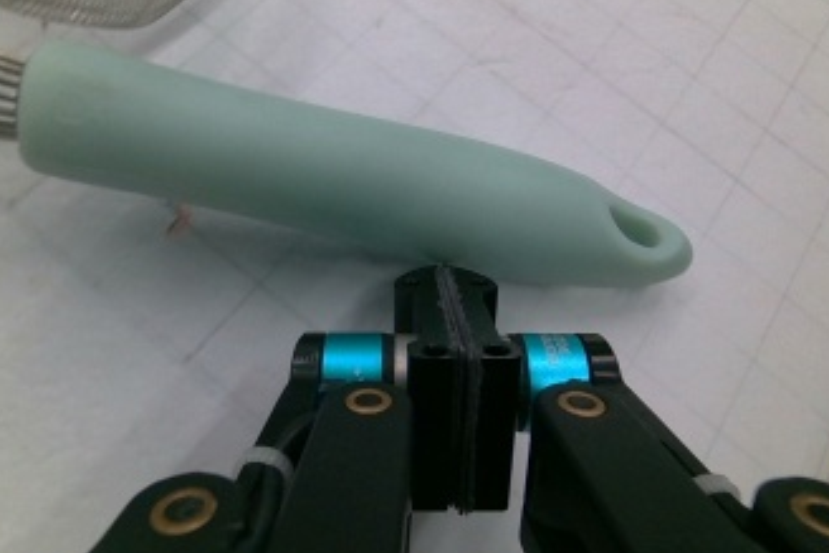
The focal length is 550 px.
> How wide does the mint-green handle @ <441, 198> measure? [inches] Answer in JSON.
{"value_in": 0.9}
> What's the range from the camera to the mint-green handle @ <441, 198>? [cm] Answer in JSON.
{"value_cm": 9.4}
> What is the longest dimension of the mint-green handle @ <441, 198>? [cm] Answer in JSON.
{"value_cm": 12.1}
